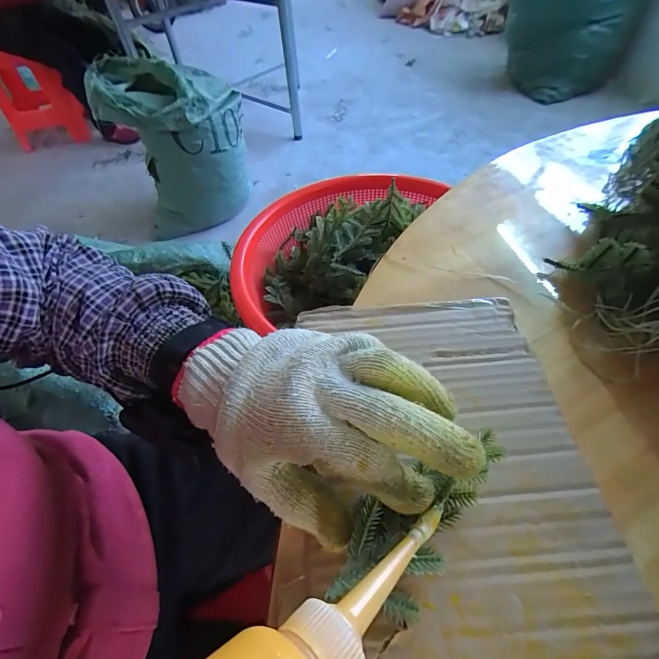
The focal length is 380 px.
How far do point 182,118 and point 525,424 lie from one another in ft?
4.332

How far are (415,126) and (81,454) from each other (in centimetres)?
210.9

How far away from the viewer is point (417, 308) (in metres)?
0.309

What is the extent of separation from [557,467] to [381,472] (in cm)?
11.7

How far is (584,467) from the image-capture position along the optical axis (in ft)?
0.747

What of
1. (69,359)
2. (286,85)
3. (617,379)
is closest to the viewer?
(617,379)

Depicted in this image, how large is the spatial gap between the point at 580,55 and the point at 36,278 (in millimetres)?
2495

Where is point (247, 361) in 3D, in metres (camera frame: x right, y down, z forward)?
(-0.048, 0.019, 0.223)

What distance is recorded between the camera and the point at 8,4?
1552 mm

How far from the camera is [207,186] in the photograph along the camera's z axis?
1403 mm

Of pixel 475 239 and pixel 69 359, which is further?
pixel 475 239

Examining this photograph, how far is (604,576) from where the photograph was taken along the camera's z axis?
19.3 centimetres

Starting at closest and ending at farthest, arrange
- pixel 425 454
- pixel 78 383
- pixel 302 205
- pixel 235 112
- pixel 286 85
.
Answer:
pixel 425 454 → pixel 78 383 → pixel 302 205 → pixel 235 112 → pixel 286 85

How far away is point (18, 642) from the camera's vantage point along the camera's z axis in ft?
0.692

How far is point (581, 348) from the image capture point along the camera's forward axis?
28.0 cm

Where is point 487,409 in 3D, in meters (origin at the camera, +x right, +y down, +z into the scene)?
(0.106, 0.053, 0.253)

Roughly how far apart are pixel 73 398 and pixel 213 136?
3.533 ft

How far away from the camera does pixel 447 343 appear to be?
0.287 m

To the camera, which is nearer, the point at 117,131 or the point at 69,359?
the point at 69,359

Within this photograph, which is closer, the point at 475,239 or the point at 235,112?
the point at 475,239

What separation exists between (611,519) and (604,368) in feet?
0.349

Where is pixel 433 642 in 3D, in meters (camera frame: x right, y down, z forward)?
(0.049, 0.149, 0.180)

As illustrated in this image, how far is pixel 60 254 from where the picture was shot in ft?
1.005
